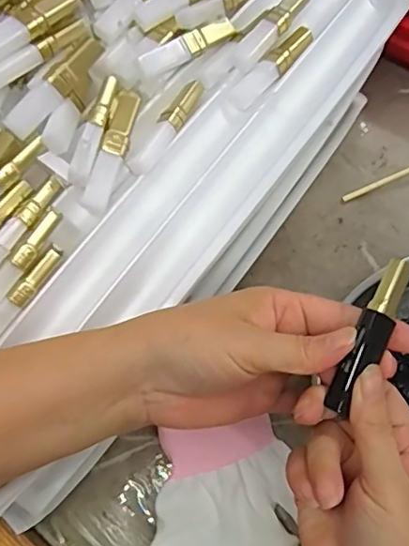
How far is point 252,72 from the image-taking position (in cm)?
37.2

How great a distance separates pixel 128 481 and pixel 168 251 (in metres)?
0.155

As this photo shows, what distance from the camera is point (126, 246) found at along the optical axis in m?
0.342

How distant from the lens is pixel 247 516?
332mm

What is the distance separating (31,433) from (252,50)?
0.881 ft

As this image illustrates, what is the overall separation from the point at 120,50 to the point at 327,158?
0.547ft

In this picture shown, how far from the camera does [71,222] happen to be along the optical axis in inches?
13.57

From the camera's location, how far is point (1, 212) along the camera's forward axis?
343 millimetres

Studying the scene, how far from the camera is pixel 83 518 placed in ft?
1.170

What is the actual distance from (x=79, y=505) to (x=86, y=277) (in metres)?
0.152

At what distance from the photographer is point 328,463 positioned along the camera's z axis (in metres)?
0.245

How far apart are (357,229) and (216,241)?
0.133 m

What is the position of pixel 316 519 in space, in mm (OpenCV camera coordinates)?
(57, 124, 264)

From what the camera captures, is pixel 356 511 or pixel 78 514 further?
pixel 78 514

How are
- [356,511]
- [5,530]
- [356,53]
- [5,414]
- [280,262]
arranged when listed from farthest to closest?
[280,262] > [356,53] > [5,530] > [5,414] > [356,511]

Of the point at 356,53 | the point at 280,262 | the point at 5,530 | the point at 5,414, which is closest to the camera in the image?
the point at 5,414

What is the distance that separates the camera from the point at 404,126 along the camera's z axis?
1.463 ft

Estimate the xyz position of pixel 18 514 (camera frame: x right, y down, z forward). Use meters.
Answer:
(-0.112, 0.148, 0.340)

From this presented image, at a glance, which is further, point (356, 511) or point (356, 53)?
point (356, 53)

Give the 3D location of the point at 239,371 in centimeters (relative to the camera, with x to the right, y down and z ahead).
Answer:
(1.7, 4.6, 25.4)

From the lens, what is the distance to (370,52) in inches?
14.59

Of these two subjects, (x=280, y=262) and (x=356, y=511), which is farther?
(x=280, y=262)

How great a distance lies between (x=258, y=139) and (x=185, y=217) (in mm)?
70
